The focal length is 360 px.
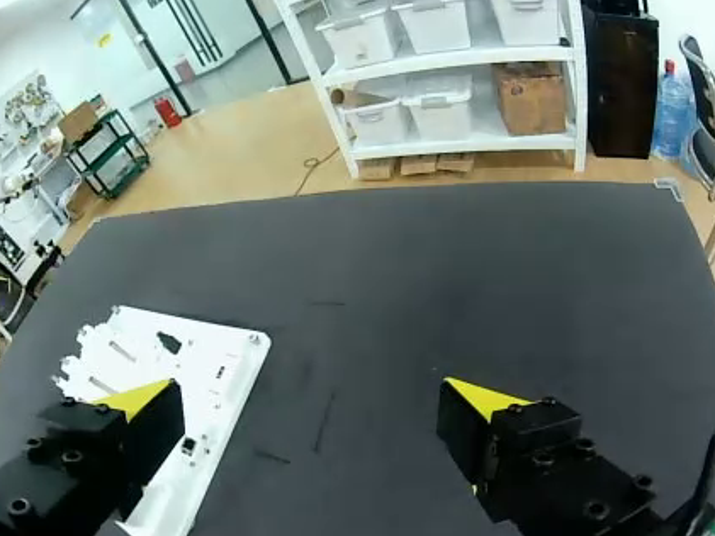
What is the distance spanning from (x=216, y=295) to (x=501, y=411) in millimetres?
402

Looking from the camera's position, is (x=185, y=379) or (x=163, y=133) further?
(x=163, y=133)

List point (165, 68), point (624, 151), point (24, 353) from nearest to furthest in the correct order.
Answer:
point (24, 353) < point (624, 151) < point (165, 68)

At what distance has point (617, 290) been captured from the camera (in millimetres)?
269

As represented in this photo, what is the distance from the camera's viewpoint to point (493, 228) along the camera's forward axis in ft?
1.193

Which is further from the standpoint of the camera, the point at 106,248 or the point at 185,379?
the point at 106,248

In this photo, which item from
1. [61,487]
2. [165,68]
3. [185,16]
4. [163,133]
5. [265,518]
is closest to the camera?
[61,487]

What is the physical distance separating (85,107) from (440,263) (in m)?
3.625

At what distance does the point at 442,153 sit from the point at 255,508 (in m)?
1.599

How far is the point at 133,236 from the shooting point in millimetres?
612

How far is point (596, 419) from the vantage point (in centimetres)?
21.1

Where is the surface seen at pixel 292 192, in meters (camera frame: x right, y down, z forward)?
(-0.327, -0.387, 1.793)

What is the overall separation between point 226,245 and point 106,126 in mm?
3343

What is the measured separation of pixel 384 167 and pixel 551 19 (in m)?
1.035

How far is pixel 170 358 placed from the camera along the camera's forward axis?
1.218 ft

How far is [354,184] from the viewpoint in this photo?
1697 millimetres

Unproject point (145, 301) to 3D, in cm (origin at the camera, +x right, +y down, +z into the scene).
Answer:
(-31.1, 5.1, 46.4)

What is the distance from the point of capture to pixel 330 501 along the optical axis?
0.234 m

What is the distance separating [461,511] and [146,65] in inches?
170.21

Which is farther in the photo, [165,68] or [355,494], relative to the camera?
[165,68]

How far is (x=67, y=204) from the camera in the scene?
2590mm

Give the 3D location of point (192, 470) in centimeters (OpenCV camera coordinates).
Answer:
(-14.8, 19.1, 27.0)

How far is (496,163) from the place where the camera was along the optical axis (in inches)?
58.13
